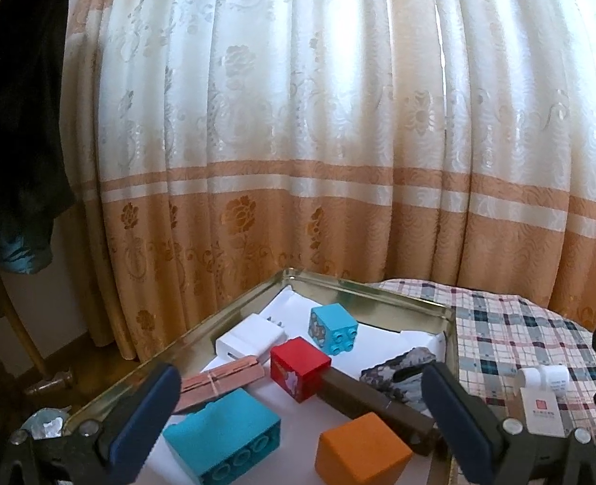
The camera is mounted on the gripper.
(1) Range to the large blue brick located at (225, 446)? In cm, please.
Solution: Roughly 12.5 centimetres.
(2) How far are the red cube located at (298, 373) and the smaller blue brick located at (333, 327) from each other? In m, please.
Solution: Best guess: 0.068 metres.
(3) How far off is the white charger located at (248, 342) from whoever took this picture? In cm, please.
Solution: Roughly 23.3 centimetres.
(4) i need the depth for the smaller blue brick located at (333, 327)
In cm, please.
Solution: 25.1 centimetres from the camera.
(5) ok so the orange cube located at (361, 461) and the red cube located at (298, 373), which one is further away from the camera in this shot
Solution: The farther one is the red cube.
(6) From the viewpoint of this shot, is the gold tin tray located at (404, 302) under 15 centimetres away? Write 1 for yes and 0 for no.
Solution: 0
